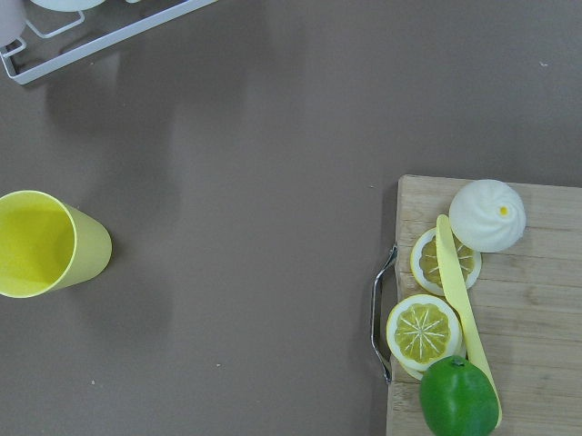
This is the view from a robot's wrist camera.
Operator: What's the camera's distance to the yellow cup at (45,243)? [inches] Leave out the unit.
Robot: 14.3
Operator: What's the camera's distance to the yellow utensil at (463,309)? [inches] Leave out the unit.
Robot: 13.3
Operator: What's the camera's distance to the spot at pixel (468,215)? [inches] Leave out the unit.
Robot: 13.0
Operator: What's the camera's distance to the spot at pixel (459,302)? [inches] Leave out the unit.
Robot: 13.3
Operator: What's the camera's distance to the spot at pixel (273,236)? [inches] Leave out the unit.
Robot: 14.8
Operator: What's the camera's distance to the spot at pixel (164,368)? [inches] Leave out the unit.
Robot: 14.2
